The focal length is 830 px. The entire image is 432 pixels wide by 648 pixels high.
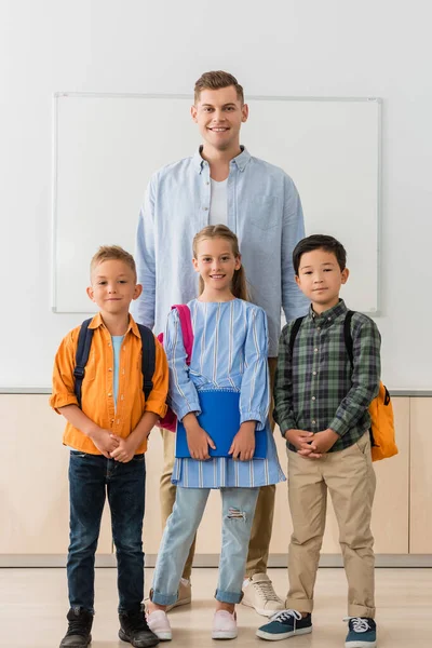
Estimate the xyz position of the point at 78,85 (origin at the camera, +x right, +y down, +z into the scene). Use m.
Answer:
(-0.59, -1.03, 3.57)

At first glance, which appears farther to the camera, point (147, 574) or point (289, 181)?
point (147, 574)

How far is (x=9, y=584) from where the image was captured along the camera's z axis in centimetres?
307

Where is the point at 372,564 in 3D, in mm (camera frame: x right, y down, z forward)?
(431, 663, 2283)

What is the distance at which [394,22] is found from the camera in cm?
360

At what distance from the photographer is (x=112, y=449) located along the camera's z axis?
216 cm

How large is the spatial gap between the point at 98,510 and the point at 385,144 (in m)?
2.17

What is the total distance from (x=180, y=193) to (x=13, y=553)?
1643 mm

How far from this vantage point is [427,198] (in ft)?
11.9

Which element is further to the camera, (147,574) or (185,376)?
(147,574)

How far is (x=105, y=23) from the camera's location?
3580mm

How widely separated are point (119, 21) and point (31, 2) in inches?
15.1

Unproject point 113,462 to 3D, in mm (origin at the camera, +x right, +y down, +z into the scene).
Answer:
(-271, 369, 2199)

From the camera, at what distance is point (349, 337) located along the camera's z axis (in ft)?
7.59

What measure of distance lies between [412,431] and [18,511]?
5.26 feet

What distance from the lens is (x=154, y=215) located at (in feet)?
8.68

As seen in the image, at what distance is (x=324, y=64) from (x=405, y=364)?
1.35m

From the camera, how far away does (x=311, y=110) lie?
359cm

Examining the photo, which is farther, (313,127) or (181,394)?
(313,127)

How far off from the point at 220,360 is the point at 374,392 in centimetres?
43

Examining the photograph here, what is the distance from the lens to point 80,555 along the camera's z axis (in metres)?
2.20
